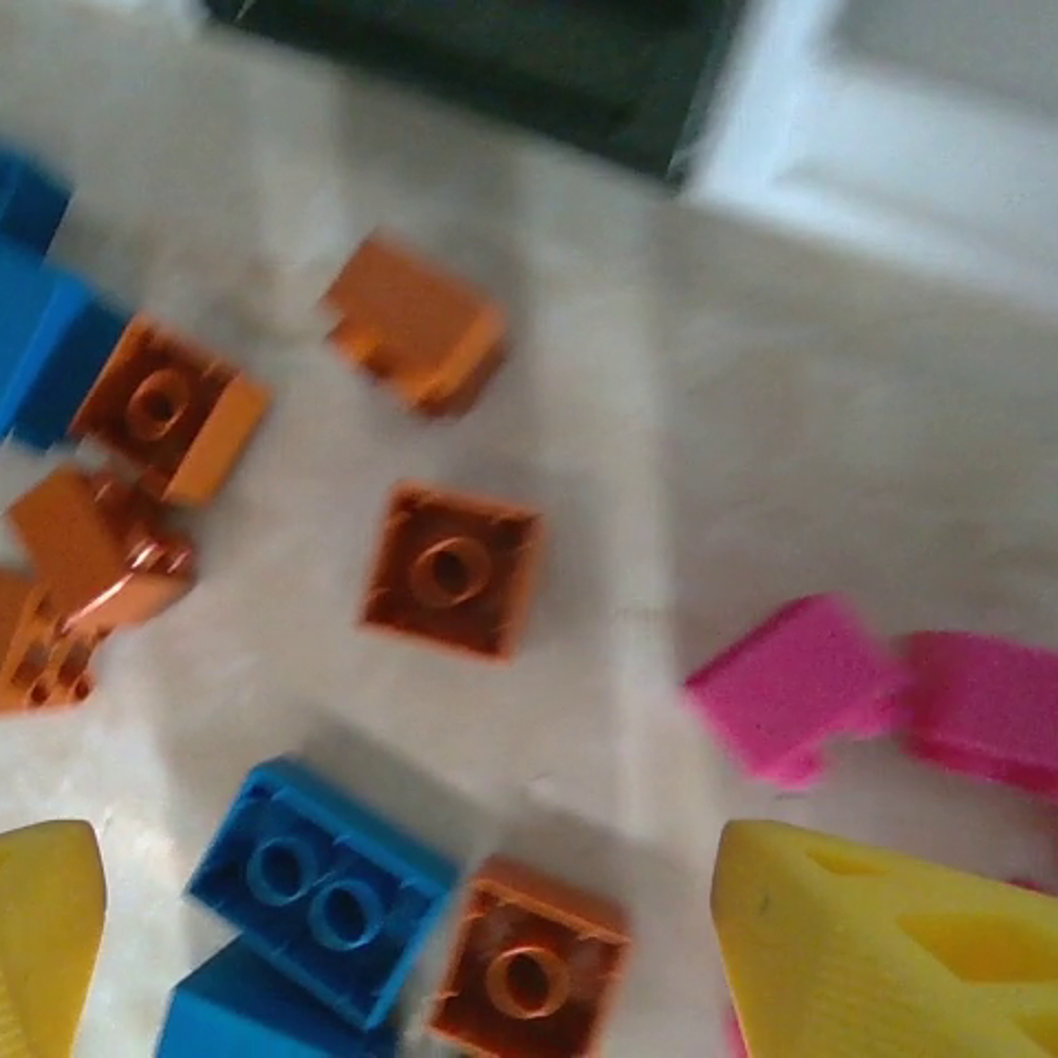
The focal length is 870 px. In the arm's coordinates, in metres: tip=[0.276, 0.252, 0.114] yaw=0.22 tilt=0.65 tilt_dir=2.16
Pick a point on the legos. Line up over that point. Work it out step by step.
Legos: at (450, 569)
Where the gripper would land: (529, 766)
Offset right in the picture ≈ -0.013 m
Offset up in the picture ≈ 0.042 m
Picture right, in the arm's axes = (cos(yaw), sin(yaw)) = (cos(0.22), sin(0.22)) = (0.976, 0.218)
Picture up, in the arm's axes = (-sin(yaw), cos(yaw)) = (-0.218, 0.976)
Move = offset right * picture right + offset up * picture up = -0.013 * (0.976, 0.218) + 0.042 * (-0.218, 0.976) = (-0.022, 0.038) m
New position = tip + move = (0.276, 0.252) + (-0.022, 0.038) = (0.254, 0.290) m
Length of the move = sqrt((-0.022)^2 + 0.038^2) = 0.044 m
Lined up already (within 0.02 m)? 0.044 >= 0.02, so no
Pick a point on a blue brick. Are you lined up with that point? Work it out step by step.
Blue brick: at (322, 882)
Where the gripper would land: (529, 766)
Offset right in the picture ≈ -0.042 m
Offset up in the picture ≈ -0.022 m
Picture right, in the arm's axes = (cos(yaw), sin(yaw)) = (cos(0.22), sin(0.22)) = (0.976, 0.218)
Picture up, in the arm's axes = (-sin(yaw), cos(yaw)) = (-0.218, 0.976)
Move = offset right * picture right + offset up * picture up = -0.042 * (0.976, 0.218) + (-0.022) * (-0.218, 0.976) = (-0.036, -0.031) m
New position = tip + move = (0.276, 0.252) + (-0.036, -0.031) = (0.240, 0.221) m
Length of the move = sqrt((-0.036)^2 + (-0.031)^2) = 0.048 m
Lined up (within 0.02 m)? 0.048 >= 0.02, so no
